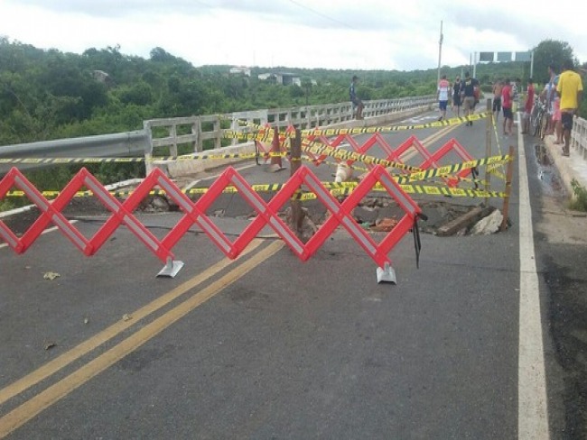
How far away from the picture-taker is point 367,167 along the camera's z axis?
1225cm

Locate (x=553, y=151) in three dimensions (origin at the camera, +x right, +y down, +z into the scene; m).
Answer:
(6.61, -1.76, 14.59)

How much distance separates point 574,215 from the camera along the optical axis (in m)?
8.18

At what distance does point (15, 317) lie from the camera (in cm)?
477

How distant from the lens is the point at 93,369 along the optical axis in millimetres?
3854

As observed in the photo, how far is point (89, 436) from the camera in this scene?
3102 mm

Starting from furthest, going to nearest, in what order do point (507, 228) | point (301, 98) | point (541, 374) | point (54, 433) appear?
1. point (301, 98)
2. point (507, 228)
3. point (541, 374)
4. point (54, 433)

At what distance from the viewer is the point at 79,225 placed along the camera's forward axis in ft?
25.7

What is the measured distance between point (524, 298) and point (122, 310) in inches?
138

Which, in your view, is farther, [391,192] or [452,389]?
[391,192]

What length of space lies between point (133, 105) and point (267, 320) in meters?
34.7

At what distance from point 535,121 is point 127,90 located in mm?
28982

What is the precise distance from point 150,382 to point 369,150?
1360 centimetres

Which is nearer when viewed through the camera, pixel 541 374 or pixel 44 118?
pixel 541 374

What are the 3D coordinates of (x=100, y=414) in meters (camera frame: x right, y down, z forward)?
(-1.12, 1.13, 3.32)

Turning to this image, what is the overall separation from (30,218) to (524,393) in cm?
689

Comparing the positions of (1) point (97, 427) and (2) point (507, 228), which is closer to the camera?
(1) point (97, 427)

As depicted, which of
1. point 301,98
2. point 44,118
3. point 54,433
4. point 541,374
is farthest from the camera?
point 301,98

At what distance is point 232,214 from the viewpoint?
890 centimetres

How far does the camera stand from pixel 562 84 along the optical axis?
40.6 feet

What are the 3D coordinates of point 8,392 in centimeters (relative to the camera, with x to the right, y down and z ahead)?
(-177, 108, 357)

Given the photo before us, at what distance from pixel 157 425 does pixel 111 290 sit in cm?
240

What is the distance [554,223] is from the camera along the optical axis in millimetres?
7789
